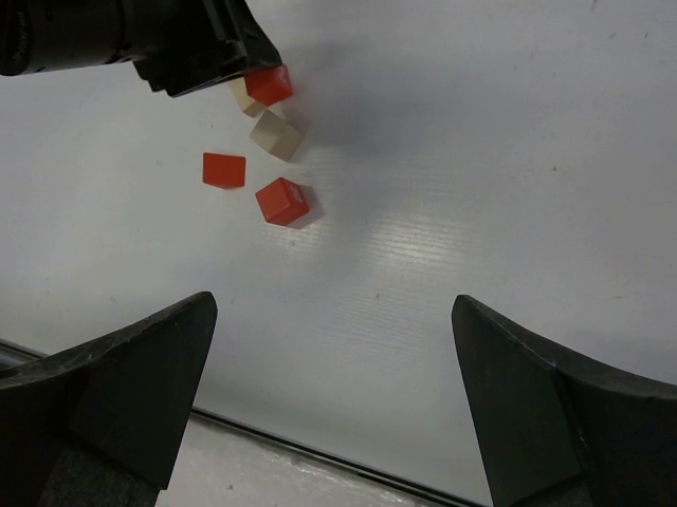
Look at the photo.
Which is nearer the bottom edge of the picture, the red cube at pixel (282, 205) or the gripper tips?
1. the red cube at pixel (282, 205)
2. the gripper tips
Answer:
2
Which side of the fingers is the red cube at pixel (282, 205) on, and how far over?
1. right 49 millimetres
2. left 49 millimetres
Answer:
2
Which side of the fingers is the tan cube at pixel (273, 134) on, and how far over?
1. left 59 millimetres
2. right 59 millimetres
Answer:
1
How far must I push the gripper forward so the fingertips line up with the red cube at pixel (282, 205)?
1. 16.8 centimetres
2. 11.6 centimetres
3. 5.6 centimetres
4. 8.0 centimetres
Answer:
1
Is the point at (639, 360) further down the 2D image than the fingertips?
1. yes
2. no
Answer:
1
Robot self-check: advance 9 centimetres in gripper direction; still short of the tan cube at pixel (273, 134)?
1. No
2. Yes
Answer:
2
